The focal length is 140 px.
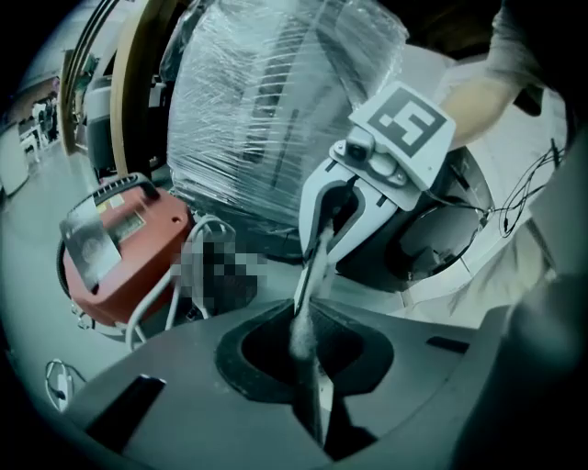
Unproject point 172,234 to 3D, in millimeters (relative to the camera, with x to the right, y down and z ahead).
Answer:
(-144, 1, 129)

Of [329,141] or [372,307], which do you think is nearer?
[329,141]

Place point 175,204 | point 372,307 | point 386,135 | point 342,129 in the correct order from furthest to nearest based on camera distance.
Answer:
point 372,307 → point 342,129 → point 175,204 → point 386,135

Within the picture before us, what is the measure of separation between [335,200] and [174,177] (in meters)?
0.573

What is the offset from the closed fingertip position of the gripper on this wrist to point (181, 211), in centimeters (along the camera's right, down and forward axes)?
(-16.5, -8.4, 4.6)

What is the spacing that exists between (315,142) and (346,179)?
0.270 meters

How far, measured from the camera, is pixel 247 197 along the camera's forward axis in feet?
1.417

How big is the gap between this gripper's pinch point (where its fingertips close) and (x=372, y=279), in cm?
82.0

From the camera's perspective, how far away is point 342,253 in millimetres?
138

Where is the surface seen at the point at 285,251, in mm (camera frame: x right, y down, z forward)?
(-52, 84, 629)

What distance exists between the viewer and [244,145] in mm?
324

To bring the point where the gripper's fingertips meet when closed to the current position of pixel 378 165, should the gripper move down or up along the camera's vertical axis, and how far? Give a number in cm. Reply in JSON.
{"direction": "up", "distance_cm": 11.6}

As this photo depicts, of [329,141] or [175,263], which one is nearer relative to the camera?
[175,263]

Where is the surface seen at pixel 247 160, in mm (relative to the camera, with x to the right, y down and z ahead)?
(-138, -207, 351)

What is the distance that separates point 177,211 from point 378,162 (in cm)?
24.2

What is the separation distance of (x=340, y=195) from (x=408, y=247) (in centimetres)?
62.6

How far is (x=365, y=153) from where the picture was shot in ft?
0.346

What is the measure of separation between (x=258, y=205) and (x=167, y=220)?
32.7 centimetres

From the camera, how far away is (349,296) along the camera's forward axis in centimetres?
74.4

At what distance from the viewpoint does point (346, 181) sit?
0.134 m

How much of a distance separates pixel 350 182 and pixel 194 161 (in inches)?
18.50

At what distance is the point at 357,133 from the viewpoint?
3.96 inches

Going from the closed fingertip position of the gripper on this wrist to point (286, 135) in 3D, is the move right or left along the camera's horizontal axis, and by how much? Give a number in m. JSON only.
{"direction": "left", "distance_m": 0.035}

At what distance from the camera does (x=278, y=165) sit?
0.366 meters

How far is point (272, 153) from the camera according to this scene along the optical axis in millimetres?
342

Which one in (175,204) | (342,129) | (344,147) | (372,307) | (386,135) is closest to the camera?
(386,135)

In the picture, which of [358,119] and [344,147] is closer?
[358,119]
